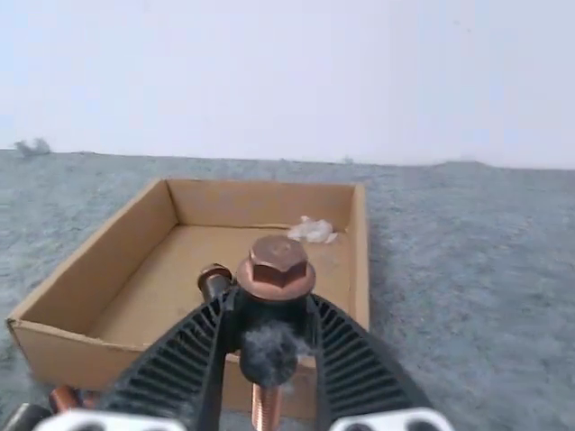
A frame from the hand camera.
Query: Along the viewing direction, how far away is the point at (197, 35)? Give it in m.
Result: 0.367 metres
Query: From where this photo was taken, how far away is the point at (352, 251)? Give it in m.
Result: 0.234 metres
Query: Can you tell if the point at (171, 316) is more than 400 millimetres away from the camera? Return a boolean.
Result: false
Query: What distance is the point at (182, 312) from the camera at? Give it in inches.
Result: 9.0 inches
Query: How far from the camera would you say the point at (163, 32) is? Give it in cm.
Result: 37.1 centimetres
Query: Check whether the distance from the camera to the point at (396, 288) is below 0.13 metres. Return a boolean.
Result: false
